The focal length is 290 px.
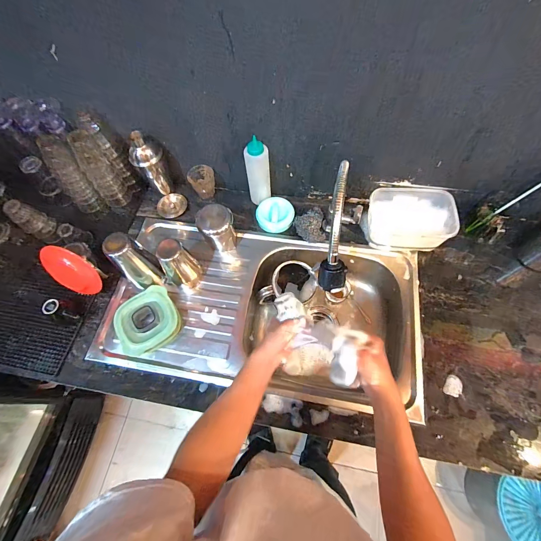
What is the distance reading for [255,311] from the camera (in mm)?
784

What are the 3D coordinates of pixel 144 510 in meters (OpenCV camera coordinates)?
(-0.124, 0.237, 0.282)

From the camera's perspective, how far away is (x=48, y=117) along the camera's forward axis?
2.283 ft

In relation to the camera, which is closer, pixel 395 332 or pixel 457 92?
pixel 457 92

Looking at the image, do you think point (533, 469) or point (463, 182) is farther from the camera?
point (463, 182)

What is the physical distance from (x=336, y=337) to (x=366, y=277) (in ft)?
1.21

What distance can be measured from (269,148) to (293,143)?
60mm

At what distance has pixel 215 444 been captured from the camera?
40.0 cm

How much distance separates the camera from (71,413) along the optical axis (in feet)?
3.81

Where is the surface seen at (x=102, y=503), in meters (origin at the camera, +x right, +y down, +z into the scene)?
(-0.189, 0.262, 0.320)

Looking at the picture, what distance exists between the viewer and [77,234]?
29.63 inches

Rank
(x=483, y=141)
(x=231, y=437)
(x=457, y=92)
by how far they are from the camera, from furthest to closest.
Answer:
1. (x=483, y=141)
2. (x=457, y=92)
3. (x=231, y=437)

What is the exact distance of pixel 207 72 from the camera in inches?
23.07

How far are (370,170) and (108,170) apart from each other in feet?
2.20

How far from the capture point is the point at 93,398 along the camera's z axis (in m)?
1.25

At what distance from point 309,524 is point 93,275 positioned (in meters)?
0.65

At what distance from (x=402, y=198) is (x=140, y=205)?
75.3cm

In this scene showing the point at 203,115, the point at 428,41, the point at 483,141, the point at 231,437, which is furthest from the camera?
the point at 203,115

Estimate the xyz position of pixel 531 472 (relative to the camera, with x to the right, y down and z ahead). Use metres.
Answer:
(0.490, 0.380, 0.535)

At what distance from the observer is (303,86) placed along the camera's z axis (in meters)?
0.57

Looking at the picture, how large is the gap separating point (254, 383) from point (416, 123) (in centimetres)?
60.4

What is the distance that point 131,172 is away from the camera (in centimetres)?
83.4

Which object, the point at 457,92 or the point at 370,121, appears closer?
the point at 457,92
